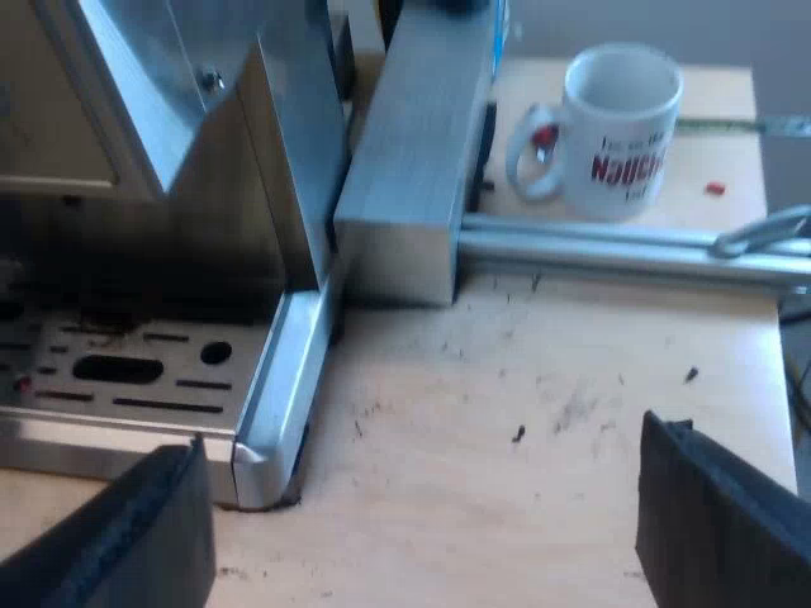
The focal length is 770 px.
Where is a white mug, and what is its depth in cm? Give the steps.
Position in the image: (615, 119)
Edges: (573, 211), (612, 43)
Apparent size = sqrt((612 - 573)^2 + (211 - 43)^2) = 172 px
Real size ≈ 12.3 cm
Distance from the camera = focal length * real size / apparent size = 770 * 12.3 / 172 = 55.1 cm
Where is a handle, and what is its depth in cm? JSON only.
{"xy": [539, 117], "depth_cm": 54.2}
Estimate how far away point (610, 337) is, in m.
0.527
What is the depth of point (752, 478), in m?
0.090
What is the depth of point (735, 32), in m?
1.057
